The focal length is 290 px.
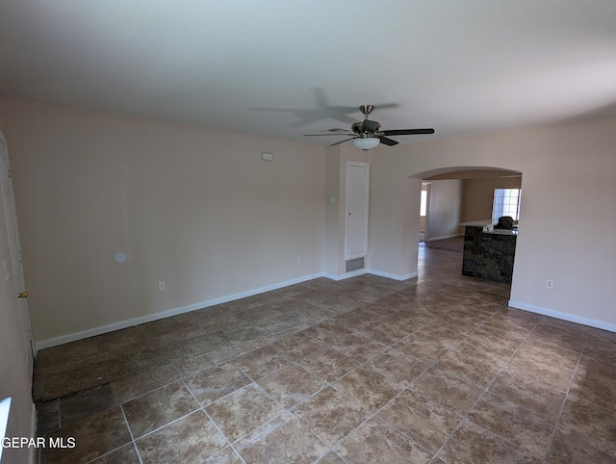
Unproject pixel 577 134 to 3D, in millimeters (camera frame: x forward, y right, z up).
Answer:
(3516, 3236, 1171)

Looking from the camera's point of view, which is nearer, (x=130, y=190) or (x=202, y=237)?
(x=130, y=190)

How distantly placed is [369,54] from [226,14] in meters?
0.90

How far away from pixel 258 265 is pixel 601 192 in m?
4.52

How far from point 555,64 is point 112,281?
14.9ft

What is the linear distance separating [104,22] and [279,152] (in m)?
3.28

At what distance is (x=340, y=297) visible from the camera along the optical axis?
4.52m

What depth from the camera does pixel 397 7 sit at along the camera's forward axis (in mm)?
1433

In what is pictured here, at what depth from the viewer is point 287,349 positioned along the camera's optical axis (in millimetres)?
3018

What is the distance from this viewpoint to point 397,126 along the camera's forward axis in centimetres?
378

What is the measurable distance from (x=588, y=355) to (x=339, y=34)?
375 centimetres

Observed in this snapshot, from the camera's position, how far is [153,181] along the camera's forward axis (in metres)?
3.57

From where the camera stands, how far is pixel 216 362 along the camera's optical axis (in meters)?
2.79

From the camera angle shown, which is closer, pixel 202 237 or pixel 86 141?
pixel 86 141

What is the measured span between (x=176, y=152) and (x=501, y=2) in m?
3.48

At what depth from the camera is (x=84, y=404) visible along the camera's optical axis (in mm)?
2219

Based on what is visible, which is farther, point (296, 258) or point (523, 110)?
point (296, 258)

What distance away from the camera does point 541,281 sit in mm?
3936

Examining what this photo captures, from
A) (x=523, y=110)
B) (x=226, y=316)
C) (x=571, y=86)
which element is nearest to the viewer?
(x=571, y=86)

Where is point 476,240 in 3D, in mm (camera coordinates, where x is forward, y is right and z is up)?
(5590, 3219, -156)

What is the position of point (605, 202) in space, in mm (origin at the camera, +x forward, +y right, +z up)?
(3402, 3455, 340)

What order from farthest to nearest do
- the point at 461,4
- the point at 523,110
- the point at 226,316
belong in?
1. the point at 226,316
2. the point at 523,110
3. the point at 461,4

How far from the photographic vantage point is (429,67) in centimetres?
208
